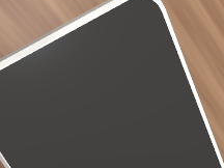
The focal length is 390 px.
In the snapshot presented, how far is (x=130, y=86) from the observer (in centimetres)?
13.8

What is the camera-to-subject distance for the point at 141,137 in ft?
0.48

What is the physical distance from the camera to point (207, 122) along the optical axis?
6.00 inches

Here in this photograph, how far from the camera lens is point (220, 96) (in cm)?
16.0

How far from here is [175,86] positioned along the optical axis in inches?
5.64

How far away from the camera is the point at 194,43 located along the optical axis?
150mm

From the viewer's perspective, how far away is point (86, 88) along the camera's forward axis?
134 mm

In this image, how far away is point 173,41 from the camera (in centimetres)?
13.8
